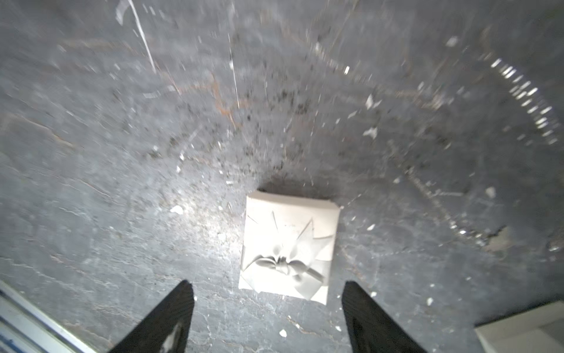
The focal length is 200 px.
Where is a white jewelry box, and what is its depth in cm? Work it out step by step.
Pixel: (290, 244)
Opposite edges: (242, 240), (333, 253)
Size in the image = √((333 - 242)² + (253 - 240)²) = 92 px
Actual size ≈ 7.0 cm
Distance = focal length · actual size / size in the image = 200 · 7.0 / 92 = 15.2 cm
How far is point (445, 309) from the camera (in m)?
0.181
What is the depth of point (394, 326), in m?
0.071
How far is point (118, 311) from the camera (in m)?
0.213
